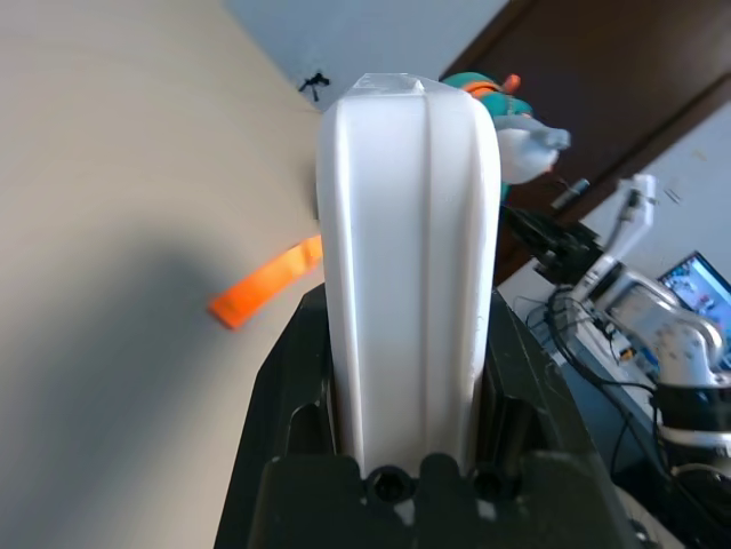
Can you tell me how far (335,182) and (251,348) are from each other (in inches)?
10.78

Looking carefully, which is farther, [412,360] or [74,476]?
[74,476]

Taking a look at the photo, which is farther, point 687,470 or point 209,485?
point 687,470

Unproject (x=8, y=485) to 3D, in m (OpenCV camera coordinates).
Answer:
(-0.141, 0.082, 0.177)

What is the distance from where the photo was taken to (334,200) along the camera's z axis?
7.3cm

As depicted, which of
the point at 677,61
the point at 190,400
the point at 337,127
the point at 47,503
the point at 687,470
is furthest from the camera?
the point at 677,61

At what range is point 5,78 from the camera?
31.5 cm

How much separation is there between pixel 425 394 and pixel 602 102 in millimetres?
2058

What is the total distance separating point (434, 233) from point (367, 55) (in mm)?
2292

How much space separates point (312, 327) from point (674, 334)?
525 mm

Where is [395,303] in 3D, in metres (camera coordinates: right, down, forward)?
(0.005, 0.005, 0.080)

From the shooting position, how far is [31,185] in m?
0.274

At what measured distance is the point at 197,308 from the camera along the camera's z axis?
1.020ft

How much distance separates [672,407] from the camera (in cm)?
48.4

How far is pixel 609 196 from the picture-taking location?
1879 mm

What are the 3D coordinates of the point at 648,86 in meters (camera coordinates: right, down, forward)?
(1.076, -0.732, 1.712)

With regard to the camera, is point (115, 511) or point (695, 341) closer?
point (115, 511)

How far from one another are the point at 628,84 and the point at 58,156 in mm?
1993

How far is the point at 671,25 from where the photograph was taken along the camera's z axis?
1639mm

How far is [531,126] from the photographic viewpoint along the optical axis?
1.444 ft

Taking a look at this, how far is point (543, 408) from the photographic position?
0.075m

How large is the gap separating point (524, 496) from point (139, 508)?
20.5cm

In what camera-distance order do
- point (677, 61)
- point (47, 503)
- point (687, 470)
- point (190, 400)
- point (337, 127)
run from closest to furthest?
point (337, 127) < point (47, 503) < point (190, 400) < point (687, 470) < point (677, 61)
